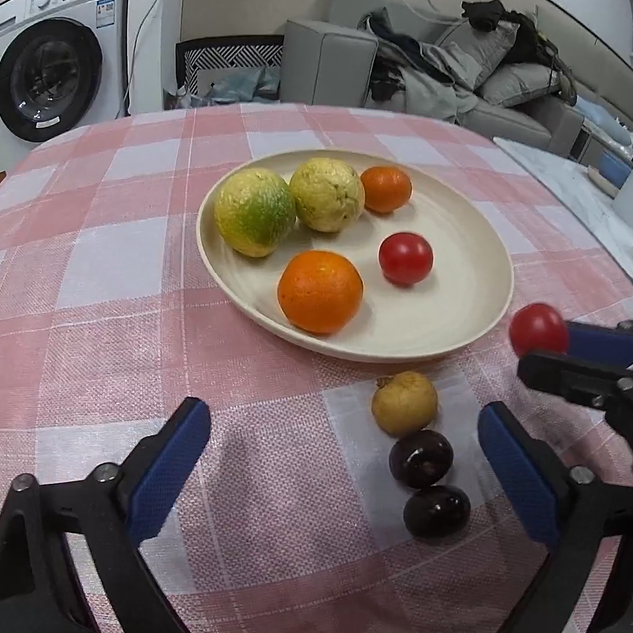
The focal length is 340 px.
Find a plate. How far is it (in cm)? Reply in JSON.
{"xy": [485, 302], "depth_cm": 19.1}
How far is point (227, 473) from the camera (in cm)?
11.9
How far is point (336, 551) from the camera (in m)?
0.105
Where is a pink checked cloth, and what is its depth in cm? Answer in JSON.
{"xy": [75, 302], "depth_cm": 15.4}
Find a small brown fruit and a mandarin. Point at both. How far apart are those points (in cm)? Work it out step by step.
Small brown fruit: pixel (404, 402), depth: about 13.0 cm
Mandarin: pixel (386, 189), depth: about 22.8 cm
Difference in the image plane: about 12.0 cm
Depth difference = 22.8 - 13.0 = 9.8 cm
Total distance = sqrt(difference in the image plane^2 + depth difference^2) = sqrt(12.0^2 + 9.8^2) = 15.5 cm
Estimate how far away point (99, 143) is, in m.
0.282
